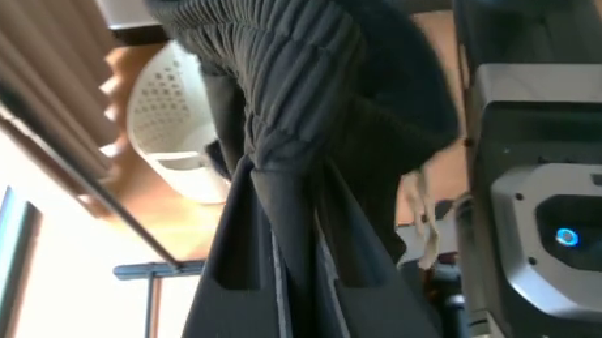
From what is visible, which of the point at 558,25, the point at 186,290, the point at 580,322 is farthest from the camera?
the point at 186,290

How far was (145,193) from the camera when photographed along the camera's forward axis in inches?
53.18

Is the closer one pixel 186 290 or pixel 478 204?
pixel 478 204

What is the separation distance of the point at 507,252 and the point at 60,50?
3.714 ft

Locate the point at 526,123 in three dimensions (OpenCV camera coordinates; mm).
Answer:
(227, -46, 457)

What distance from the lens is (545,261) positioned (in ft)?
1.262

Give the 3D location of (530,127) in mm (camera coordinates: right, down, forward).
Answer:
(231, -42, 457)

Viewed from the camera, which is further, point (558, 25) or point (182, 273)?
point (182, 273)

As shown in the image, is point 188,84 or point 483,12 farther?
point 188,84

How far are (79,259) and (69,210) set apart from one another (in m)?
0.163

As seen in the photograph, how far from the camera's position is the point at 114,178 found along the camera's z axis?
1364 mm

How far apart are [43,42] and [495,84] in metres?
0.994

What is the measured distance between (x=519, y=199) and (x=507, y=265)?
2.62 inches

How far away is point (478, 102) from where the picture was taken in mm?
469

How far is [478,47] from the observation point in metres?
0.491

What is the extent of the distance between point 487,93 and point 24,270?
4.504 feet

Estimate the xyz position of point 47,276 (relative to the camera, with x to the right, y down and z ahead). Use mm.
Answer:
(-785, 332, 1224)

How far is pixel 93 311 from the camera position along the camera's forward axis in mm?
1169

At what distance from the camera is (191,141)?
132.8 cm

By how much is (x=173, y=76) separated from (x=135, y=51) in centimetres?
50.1

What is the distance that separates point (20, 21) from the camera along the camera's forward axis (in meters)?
0.891

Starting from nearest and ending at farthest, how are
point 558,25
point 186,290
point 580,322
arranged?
point 580,322 → point 558,25 → point 186,290

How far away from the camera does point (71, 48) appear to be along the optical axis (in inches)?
45.03
